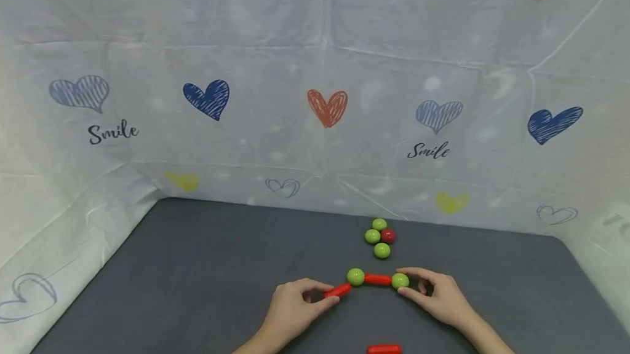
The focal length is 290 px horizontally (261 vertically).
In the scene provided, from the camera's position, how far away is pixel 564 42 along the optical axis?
413mm

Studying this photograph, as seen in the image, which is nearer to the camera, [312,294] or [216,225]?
[312,294]

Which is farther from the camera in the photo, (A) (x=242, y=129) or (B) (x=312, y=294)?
(A) (x=242, y=129)

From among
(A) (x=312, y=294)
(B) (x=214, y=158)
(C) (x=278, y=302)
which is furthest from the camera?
(B) (x=214, y=158)

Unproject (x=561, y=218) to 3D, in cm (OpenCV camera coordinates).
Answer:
(54.2, 10.1, 59.1)

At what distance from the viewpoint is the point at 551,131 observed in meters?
0.495

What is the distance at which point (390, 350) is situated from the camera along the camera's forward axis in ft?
1.445

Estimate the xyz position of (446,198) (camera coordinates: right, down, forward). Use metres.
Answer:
(0.303, 0.055, 0.645)

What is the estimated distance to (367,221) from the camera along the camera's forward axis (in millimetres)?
697

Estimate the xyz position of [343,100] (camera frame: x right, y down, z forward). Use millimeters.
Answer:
(52, -152, 520)

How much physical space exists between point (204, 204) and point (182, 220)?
0.239ft

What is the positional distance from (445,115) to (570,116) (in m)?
0.214

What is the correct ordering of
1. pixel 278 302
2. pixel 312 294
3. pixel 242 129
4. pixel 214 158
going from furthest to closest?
1. pixel 214 158
2. pixel 242 129
3. pixel 312 294
4. pixel 278 302

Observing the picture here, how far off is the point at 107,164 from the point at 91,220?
0.124 m

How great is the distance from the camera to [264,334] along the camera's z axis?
41.6 cm

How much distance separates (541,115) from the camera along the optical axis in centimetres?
48.2

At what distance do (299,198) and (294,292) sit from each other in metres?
0.285

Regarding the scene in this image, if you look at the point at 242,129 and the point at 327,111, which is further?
the point at 242,129

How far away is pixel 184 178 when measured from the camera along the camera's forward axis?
69.7 cm

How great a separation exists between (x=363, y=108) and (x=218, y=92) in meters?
0.258

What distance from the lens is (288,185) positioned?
0.684m

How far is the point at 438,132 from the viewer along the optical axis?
0.535m

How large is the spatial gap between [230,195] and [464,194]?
55.0 cm
